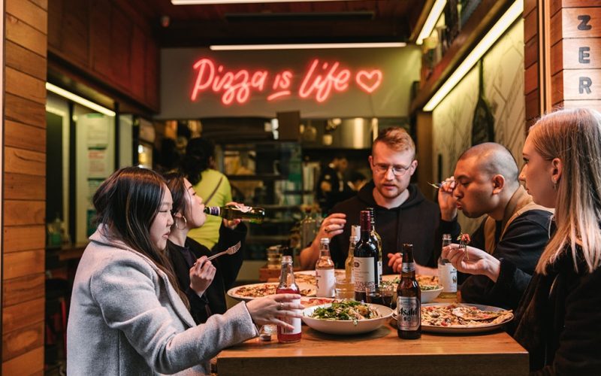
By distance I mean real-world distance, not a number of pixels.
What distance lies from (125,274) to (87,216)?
5.18m

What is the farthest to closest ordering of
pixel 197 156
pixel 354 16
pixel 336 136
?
1. pixel 336 136
2. pixel 354 16
3. pixel 197 156

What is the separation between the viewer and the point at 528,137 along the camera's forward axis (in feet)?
5.74

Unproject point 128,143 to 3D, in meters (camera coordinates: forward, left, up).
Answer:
(6.32, 1.96, 0.51)

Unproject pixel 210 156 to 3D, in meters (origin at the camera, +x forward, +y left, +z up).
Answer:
(4.54, 0.73, 0.26)

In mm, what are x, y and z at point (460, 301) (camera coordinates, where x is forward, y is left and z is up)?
(2348, -677, -477)

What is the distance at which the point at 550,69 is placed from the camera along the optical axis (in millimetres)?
2484

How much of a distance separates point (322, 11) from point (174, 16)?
5.74 ft

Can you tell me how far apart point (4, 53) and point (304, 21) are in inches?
146

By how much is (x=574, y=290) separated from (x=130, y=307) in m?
1.20

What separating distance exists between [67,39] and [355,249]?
3552 mm

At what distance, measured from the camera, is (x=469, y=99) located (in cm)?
483

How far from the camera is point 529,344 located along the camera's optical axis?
166 centimetres

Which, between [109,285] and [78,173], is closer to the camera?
[109,285]

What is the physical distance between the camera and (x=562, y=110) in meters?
1.68

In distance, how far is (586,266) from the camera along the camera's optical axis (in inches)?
56.6

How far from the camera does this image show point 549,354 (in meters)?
1.63

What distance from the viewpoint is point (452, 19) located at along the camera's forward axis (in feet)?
15.4

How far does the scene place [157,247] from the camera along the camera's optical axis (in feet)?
6.11

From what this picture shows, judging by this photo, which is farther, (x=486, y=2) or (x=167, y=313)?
(x=486, y=2)

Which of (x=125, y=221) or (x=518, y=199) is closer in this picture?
(x=125, y=221)

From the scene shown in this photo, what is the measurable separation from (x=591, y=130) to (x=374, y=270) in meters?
0.85

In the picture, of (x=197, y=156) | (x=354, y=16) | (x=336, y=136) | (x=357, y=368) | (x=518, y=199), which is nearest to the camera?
(x=357, y=368)
